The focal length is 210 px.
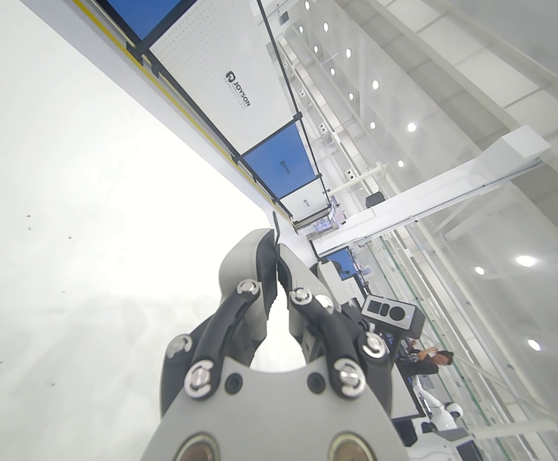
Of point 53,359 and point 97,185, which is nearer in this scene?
point 53,359

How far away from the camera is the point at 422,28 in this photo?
2637 mm

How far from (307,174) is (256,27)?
5.422 feet

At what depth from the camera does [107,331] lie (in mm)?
175

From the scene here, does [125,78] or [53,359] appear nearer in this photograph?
[53,359]

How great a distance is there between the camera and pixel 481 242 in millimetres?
3317

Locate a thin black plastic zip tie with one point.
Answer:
(275, 223)

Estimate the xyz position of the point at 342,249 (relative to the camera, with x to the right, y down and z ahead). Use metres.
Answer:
(1.204, 0.110, 3.499)

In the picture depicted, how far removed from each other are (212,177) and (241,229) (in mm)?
150

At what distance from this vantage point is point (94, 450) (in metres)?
0.13

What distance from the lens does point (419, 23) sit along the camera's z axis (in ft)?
8.73

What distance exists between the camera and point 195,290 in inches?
11.71

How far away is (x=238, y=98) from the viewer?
1.80 meters

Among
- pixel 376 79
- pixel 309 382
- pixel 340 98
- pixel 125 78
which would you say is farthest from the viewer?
pixel 340 98

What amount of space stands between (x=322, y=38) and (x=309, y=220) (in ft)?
14.82

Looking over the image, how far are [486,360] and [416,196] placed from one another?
12.442ft

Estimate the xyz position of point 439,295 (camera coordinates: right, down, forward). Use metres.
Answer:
(3.710, 1.156, 4.412)

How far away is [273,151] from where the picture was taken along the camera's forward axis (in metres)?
2.40
